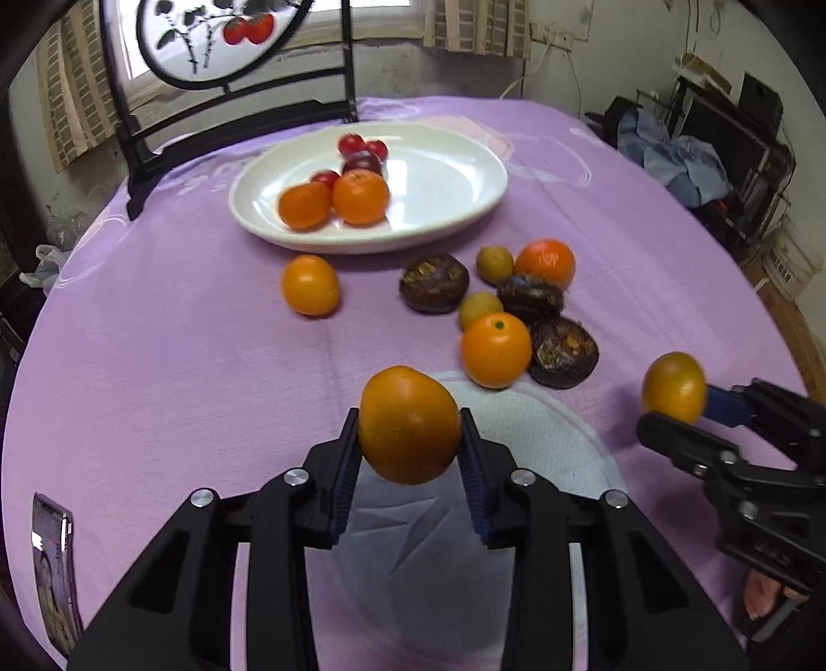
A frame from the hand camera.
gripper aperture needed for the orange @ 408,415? Around 3.4 cm.
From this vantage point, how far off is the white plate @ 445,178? Around 28.6 cm.
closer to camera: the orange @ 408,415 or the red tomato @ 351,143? The orange.
